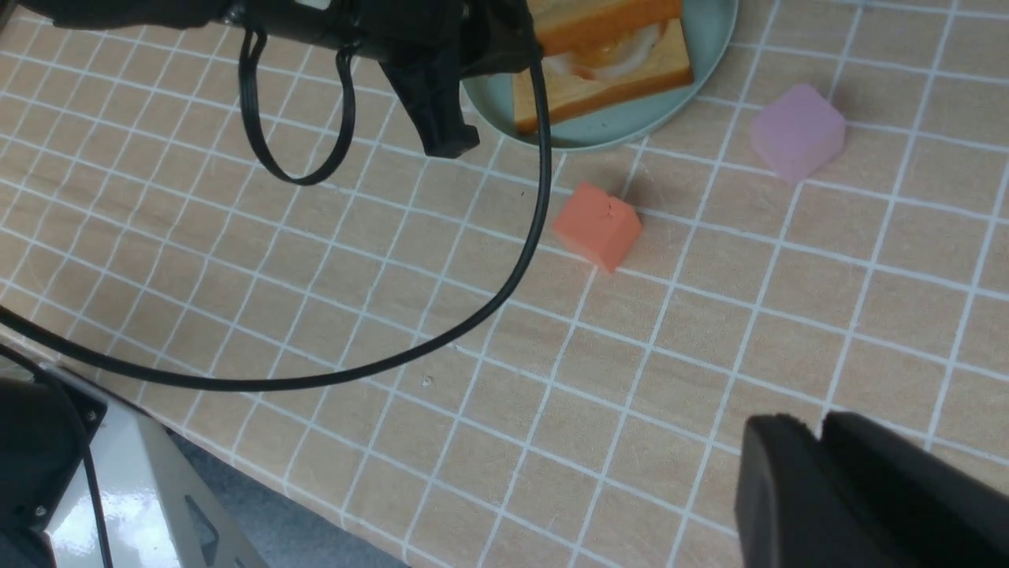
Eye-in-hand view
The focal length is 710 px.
[request] After rotating the frame by 180°, which direction from the pink cube at [797, 128], right or left, would you look to find the orange cube at [597, 226]?
[reply] Right.
[request] Taking the top-left corner as the origin, which would have the minimum y pixel coordinate, the orange cube at [597, 226] or the pink cube at [797, 128]?
[reply] The pink cube.
[request] A mislabeled point sits on the orange cube at [597, 226] although it was supposed to mark the pink cube at [797, 128]. Is the mistake an offset to the right or left?
[reply] Left.
